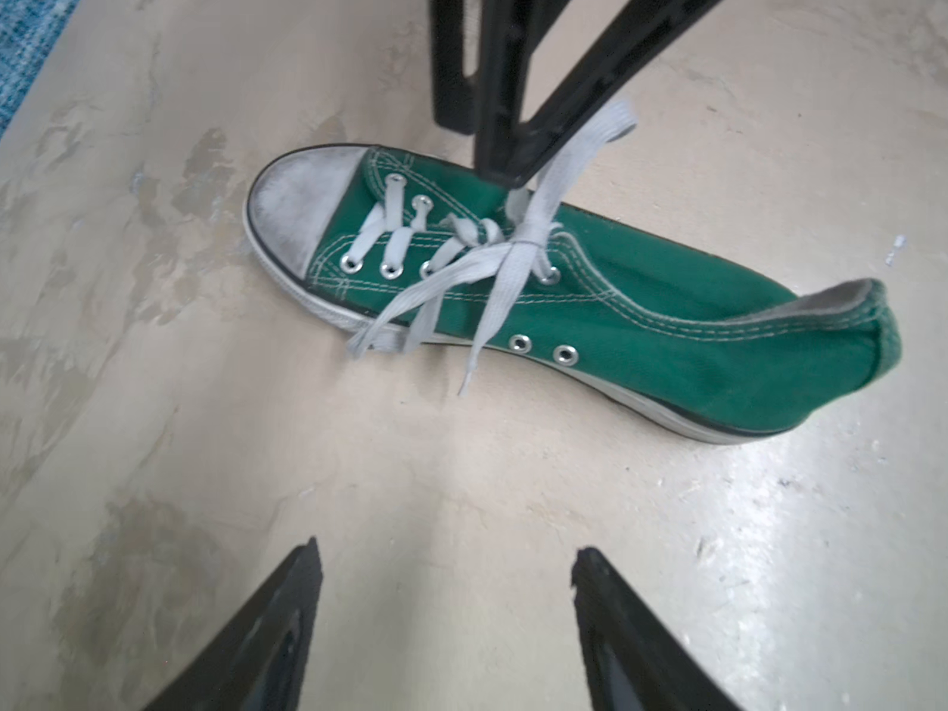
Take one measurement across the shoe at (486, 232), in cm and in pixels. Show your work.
True size ≈ 24.7 cm
Edge pixels: (255, 179), (895, 326)
Apparent size = √((895 − 255)² + (326 − 179)²) = 657 px
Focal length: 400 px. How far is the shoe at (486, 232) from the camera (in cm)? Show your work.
Distance from the camera = focal length × true size ÷ apparent size = 400 × 24.7 ÷ 657 = 15.0 cm
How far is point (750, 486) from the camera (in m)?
0.163
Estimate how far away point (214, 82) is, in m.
0.276
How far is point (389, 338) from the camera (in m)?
0.188
